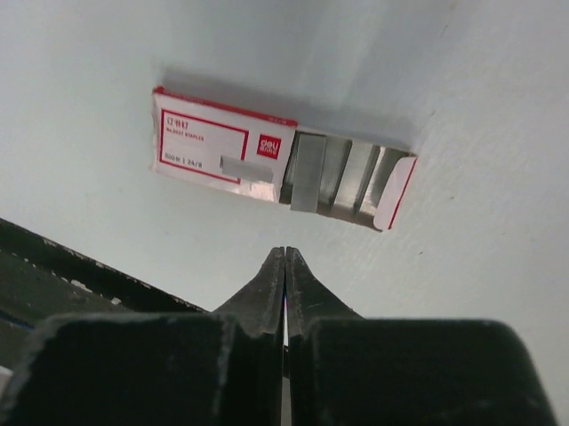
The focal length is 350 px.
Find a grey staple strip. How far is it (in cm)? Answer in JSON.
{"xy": [311, 144], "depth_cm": 15.6}
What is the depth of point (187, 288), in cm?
21.8
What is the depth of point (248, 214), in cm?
18.7
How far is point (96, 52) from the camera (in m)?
0.162
